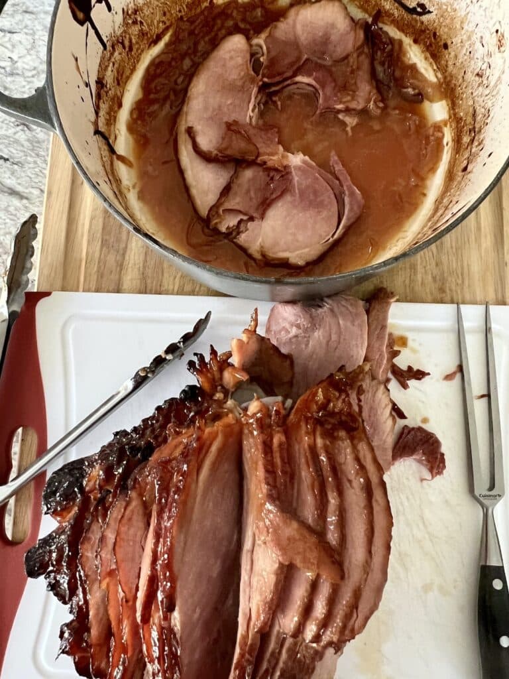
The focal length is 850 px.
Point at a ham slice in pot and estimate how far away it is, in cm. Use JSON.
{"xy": [214, 115], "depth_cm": 57.3}
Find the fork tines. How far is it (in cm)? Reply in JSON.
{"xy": [494, 419], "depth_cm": 55.4}
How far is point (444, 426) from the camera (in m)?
0.559
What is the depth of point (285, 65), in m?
0.590
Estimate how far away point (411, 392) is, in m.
0.567
